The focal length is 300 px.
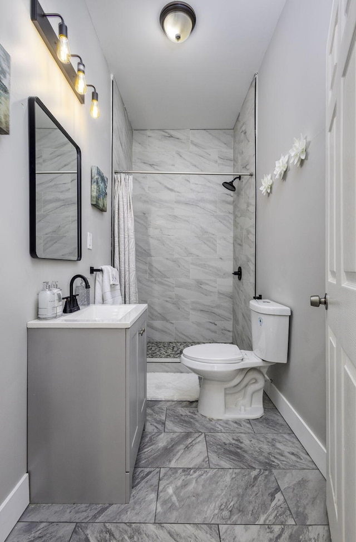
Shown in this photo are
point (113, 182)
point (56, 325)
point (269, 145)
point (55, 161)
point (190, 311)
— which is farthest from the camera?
point (190, 311)

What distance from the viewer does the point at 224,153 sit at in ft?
12.2

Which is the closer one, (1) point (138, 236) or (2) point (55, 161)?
(2) point (55, 161)

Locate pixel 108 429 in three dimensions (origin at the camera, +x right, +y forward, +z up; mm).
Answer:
(-291, 1239, -661)

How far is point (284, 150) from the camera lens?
197 cm

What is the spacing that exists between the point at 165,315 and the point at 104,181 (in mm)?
1894

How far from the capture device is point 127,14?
202 centimetres

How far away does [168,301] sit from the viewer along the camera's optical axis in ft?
12.1

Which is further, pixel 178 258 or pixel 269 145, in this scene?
pixel 178 258

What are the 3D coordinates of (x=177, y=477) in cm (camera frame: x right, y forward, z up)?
(0, 139, -97)

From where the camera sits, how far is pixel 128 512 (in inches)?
47.0

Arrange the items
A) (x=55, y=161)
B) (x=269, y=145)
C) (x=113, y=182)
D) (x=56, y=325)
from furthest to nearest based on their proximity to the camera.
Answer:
1. (x=113, y=182)
2. (x=269, y=145)
3. (x=55, y=161)
4. (x=56, y=325)

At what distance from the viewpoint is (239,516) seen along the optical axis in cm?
118

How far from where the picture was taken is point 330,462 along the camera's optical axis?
3.48ft

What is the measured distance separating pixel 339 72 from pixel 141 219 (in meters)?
2.97

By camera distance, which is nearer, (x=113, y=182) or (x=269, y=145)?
(x=269, y=145)

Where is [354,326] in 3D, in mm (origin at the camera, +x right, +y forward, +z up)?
(430, 725, -135)

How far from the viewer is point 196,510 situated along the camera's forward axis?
120cm

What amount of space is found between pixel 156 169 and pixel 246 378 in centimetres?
275

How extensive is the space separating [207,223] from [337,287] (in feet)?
9.36

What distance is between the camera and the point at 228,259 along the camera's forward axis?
145 inches

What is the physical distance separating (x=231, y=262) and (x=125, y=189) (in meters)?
1.60

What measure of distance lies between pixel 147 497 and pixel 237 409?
89cm
